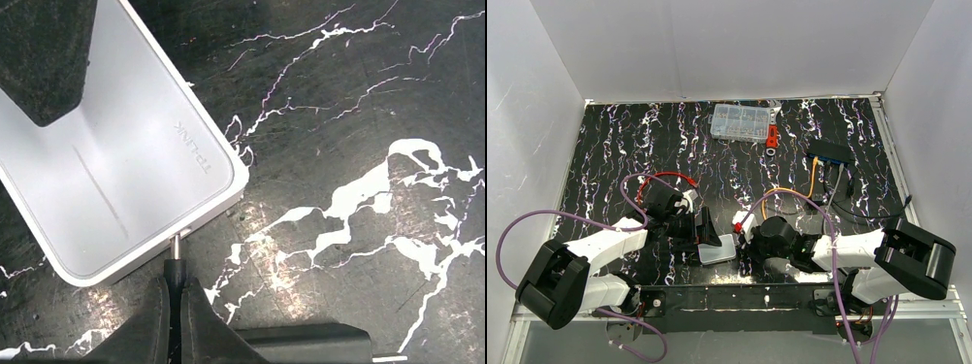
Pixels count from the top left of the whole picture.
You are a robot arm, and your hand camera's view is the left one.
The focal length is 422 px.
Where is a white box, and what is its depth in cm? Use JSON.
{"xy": [130, 190], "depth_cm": 13.8}
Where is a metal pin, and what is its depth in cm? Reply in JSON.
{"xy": [174, 250], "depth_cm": 14.0}
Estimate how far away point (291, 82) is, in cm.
16.5
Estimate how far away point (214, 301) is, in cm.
15.8
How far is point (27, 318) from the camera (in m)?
0.16
